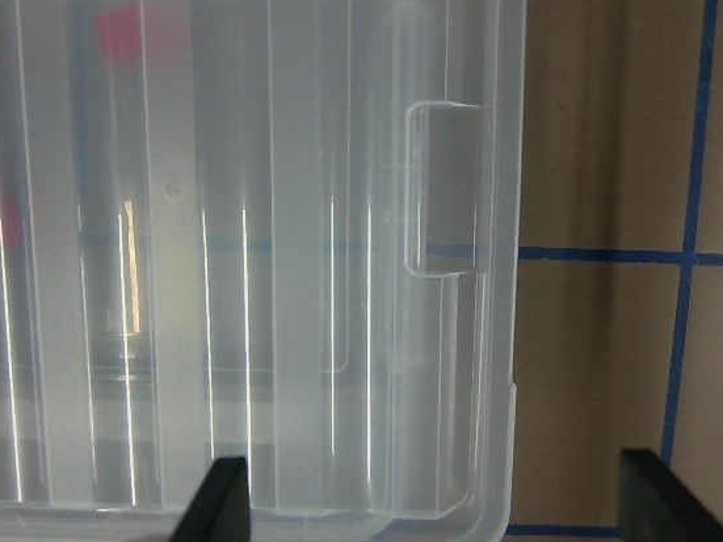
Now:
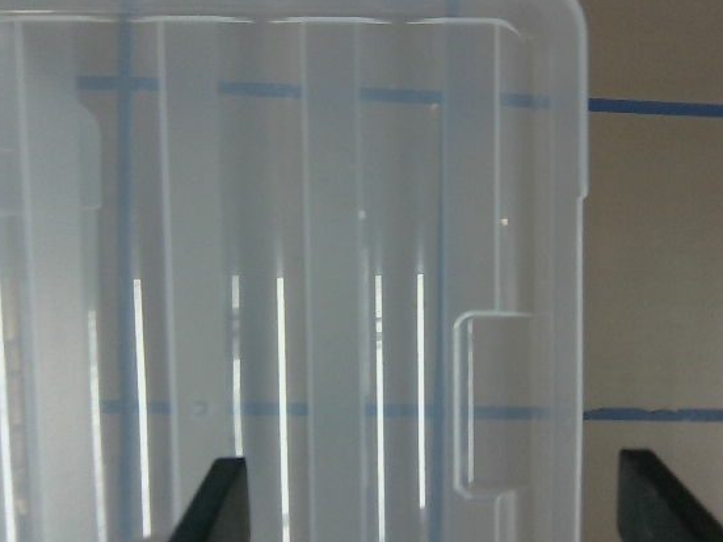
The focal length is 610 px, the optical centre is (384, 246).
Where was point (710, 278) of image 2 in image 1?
out of view
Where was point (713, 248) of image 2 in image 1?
out of view
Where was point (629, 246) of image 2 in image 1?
out of view
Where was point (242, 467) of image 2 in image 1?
on the gripper
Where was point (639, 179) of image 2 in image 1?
out of view
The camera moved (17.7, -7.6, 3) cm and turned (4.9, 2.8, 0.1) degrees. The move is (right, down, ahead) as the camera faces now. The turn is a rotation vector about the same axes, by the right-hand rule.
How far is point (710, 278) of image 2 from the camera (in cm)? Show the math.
In image 1: out of view, so can't triangulate
Depth ~ 47.6 cm
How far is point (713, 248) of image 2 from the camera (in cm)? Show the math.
In image 1: out of view, so can't triangulate
Depth ~ 47.5 cm
